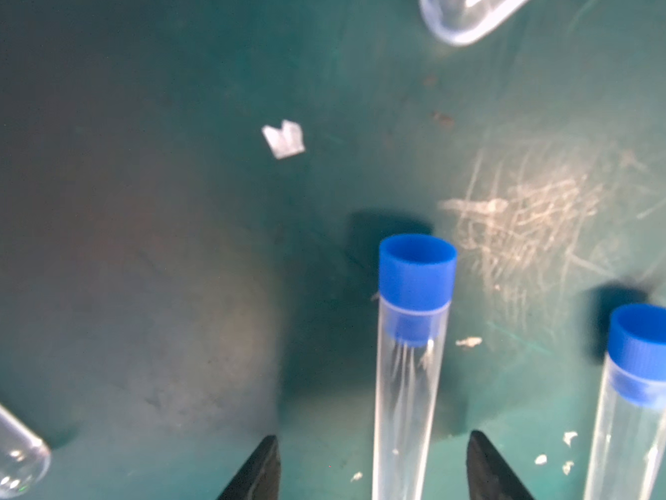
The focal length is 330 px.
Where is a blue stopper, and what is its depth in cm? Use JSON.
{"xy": [653, 338], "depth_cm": 7.5}
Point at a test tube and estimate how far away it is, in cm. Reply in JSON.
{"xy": [416, 258], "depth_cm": 6.9}
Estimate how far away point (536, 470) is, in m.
0.111
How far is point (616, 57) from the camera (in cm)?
6.1
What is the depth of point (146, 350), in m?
0.088
